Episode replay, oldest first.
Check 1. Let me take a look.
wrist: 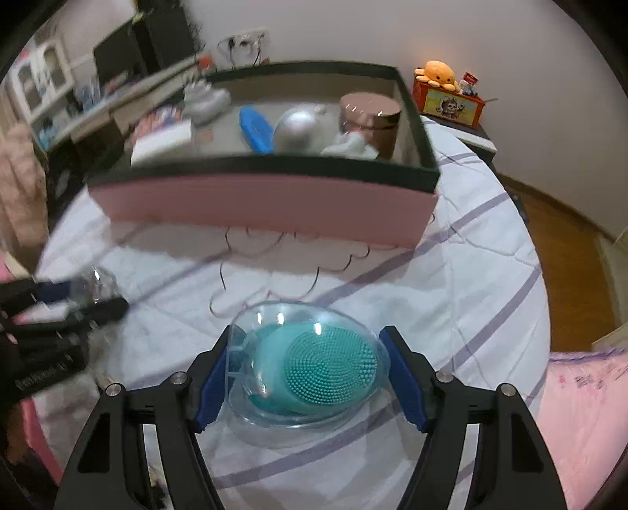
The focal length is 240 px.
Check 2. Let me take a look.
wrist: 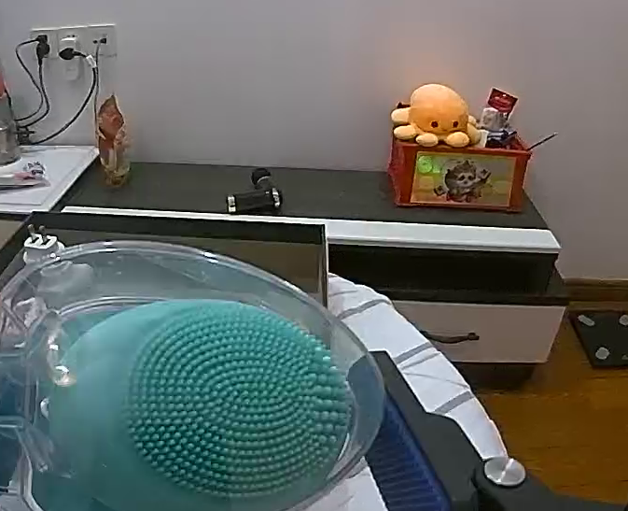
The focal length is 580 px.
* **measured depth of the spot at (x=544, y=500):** 7.7 centimetres
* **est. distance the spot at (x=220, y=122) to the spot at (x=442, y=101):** 58.3 centimetres
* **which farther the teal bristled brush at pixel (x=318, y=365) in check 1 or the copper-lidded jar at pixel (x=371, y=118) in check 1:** the copper-lidded jar
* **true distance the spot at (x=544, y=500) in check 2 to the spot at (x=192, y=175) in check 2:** 143.3 centimetres
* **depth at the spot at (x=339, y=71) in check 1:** 22.1 centimetres
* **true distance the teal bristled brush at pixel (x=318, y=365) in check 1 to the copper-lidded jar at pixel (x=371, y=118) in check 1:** 14.4 centimetres
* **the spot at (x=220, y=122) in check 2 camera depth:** 147.5 centimetres
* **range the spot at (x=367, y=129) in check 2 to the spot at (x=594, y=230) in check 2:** 79.9 centimetres
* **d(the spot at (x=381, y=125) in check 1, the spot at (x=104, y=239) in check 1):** 24.9 centimetres
